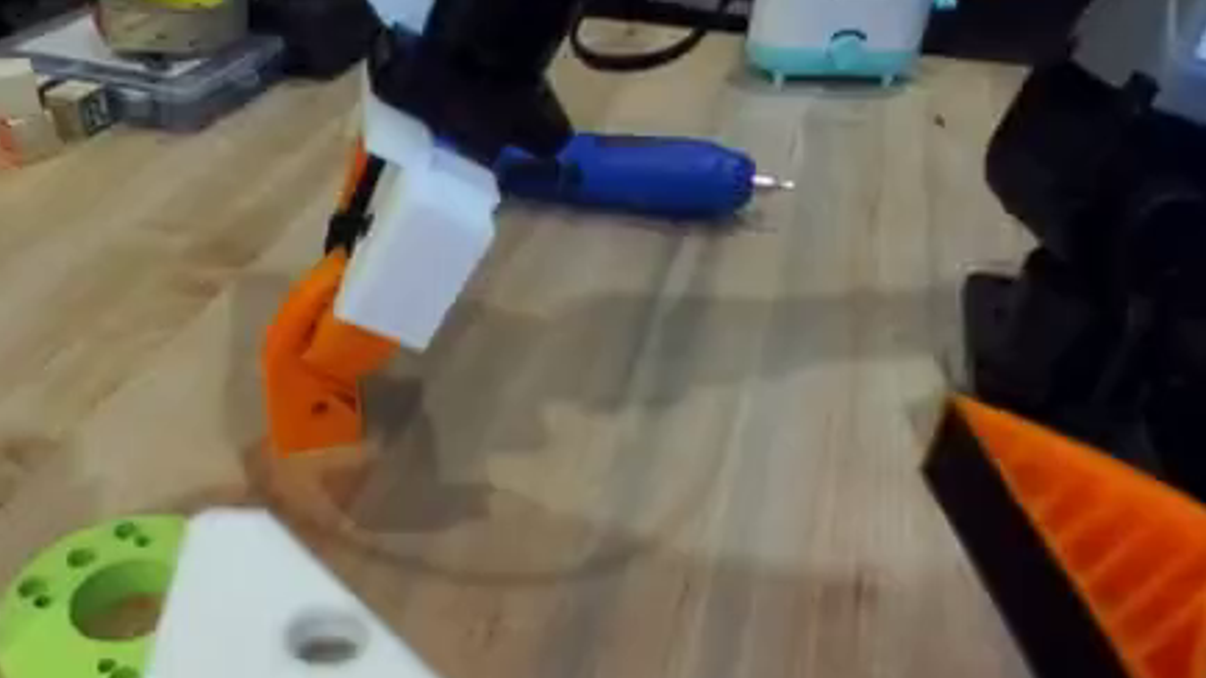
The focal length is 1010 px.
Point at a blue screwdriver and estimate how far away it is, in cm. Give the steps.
Pixel: (679, 182)
Opposite edges: (641, 215), (647, 138)
Size in the image = √((647 - 641)² + (215 - 138)²) = 77 px
Actual size ≈ 4.5 cm
Depth = focal length · actual size / size in the image = 1010 · 4.5 / 77 = 59.0 cm
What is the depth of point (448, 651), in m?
0.357
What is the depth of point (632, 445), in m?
0.447
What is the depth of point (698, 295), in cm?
54.9
